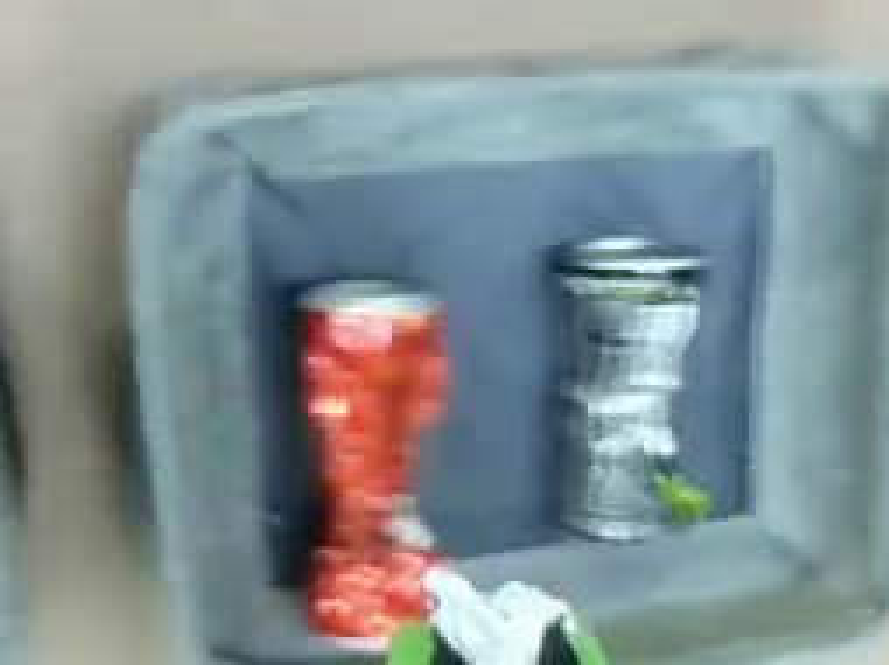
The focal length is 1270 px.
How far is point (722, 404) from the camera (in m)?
0.510
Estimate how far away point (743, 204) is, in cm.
49.0
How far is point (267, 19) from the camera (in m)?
0.437
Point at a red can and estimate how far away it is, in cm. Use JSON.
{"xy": [376, 372], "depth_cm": 42.7}
